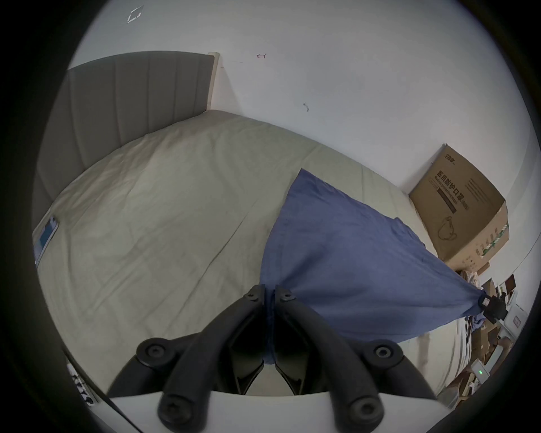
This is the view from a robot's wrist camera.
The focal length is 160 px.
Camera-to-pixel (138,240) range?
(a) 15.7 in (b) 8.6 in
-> (b) 8.6 in
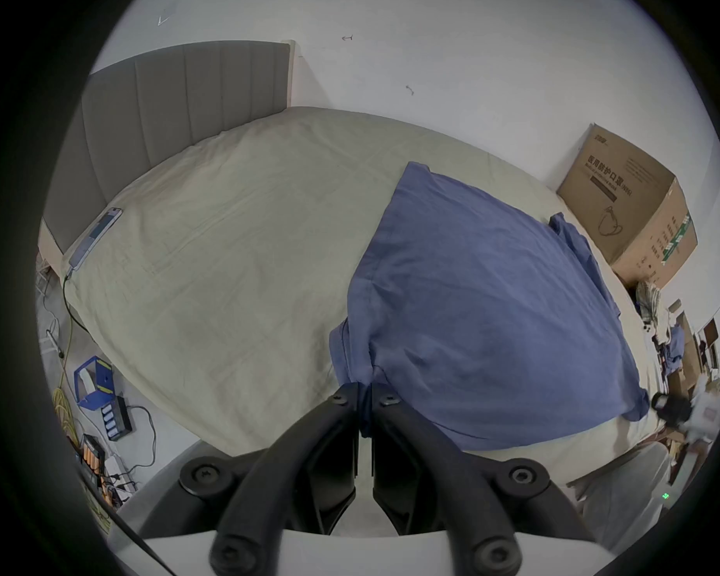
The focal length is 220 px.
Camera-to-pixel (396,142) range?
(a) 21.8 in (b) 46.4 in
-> (a) 21.8 in
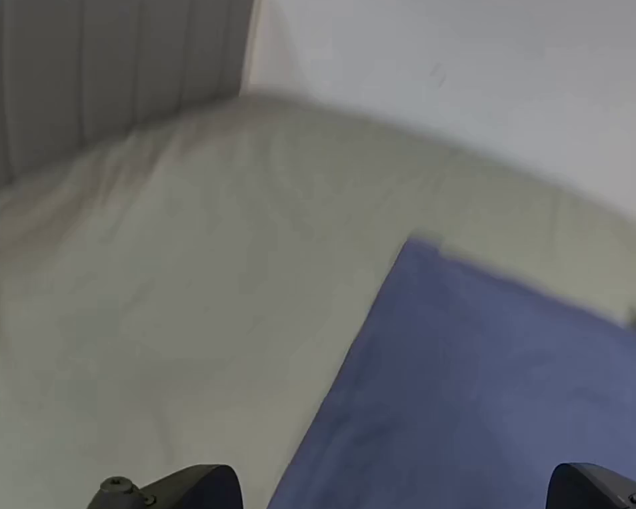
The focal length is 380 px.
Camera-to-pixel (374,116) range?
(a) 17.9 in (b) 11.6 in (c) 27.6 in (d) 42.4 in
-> (d) 42.4 in
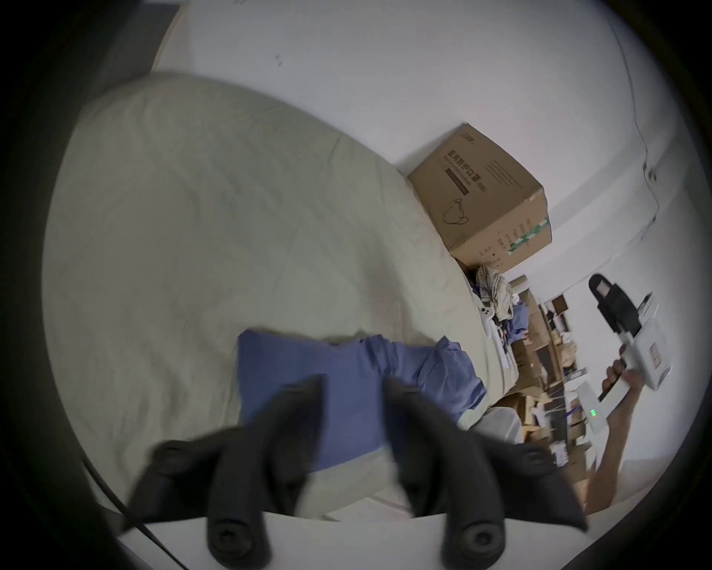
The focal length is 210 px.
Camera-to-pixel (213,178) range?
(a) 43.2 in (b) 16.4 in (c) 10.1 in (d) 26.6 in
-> (c) 10.1 in
